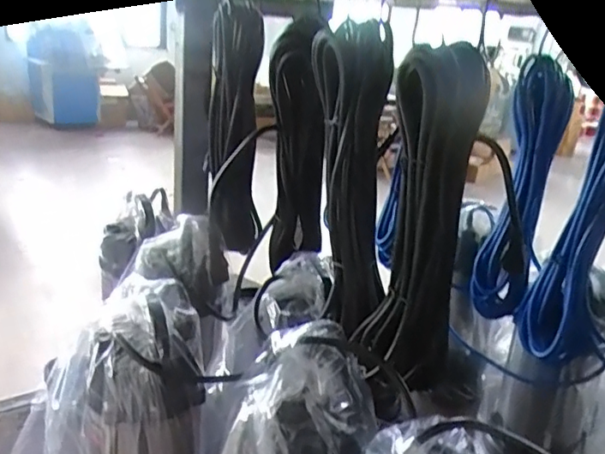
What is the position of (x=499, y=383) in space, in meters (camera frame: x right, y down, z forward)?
(0.326, 0.259, 0.934)

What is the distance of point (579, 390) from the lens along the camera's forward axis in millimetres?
817

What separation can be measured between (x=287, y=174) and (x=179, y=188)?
1.135 feet

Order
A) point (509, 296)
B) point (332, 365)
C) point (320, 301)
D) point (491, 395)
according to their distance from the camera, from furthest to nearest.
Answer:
point (491, 395) → point (509, 296) → point (320, 301) → point (332, 365)

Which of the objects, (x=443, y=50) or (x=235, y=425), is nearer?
(x=443, y=50)

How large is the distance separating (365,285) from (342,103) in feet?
0.664

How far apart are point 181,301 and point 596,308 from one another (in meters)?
0.565

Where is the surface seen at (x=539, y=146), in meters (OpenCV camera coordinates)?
(0.334, -0.114, 0.795)

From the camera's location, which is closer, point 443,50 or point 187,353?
point 443,50

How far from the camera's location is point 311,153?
2.334 feet

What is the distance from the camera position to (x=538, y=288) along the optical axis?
769 mm

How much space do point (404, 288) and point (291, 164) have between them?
239 mm

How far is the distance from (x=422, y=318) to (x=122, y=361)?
1.003ft

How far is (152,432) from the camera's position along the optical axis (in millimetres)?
597

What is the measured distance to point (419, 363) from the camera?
0.579 m

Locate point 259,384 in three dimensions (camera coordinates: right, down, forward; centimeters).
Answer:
(-4.3, 15.5, 55.6)

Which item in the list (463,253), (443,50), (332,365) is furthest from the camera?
(463,253)

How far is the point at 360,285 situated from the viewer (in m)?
0.636

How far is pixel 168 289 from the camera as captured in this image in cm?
64.9

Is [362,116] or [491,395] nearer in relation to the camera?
[362,116]

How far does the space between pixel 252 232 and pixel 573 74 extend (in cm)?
66.3

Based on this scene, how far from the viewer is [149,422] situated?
0.590 m

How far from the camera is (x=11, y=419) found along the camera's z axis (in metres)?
0.973
